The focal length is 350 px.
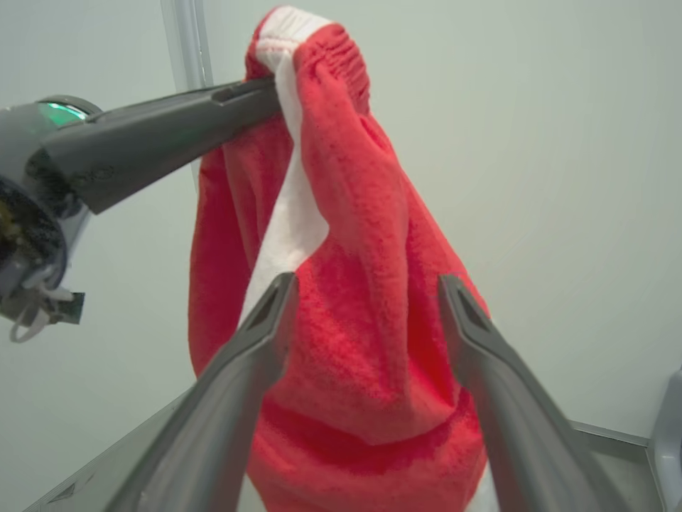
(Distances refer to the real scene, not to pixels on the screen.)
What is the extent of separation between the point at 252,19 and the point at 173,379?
73.4 cm

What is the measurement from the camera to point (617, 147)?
474 mm

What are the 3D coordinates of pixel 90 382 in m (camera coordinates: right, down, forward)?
(-0.431, 0.218, 0.608)

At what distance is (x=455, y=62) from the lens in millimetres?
539

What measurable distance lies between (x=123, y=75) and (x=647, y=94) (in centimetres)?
82.2

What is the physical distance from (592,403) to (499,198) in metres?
0.409

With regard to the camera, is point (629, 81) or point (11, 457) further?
point (11, 457)

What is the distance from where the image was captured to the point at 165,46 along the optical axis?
0.669 meters

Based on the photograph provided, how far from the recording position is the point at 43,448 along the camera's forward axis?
1.836 feet

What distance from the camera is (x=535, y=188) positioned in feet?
1.772

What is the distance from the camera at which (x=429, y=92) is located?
0.571 meters

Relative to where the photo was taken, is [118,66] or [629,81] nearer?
[629,81]

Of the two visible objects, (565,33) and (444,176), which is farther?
(444,176)

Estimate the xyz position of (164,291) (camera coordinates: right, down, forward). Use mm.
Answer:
(-351, 72, 708)

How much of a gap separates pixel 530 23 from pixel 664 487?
0.731 meters

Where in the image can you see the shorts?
[342, 178]

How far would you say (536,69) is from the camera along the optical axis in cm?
49.2

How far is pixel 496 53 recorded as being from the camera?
510 millimetres
